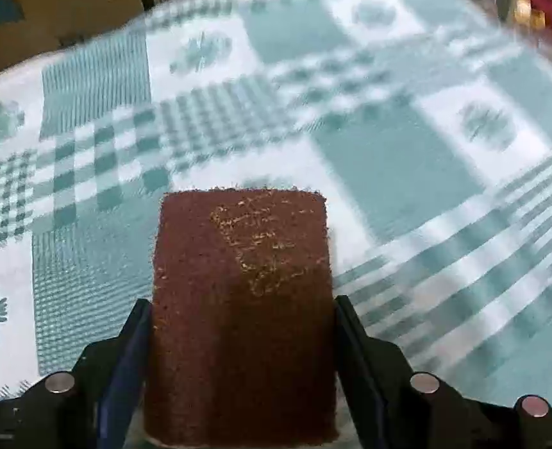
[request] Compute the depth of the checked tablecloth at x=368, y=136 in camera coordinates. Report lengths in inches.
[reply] 8.6
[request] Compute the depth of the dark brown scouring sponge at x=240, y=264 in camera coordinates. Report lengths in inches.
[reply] 4.7
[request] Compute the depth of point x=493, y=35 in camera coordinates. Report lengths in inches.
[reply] 11.7
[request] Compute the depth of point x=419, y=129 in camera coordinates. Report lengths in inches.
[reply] 8.7
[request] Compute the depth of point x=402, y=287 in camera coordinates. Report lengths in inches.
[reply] 6.4
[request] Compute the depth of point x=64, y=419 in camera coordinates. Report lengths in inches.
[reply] 2.5
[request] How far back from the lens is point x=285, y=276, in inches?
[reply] 4.6
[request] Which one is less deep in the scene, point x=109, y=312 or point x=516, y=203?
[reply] point x=109, y=312
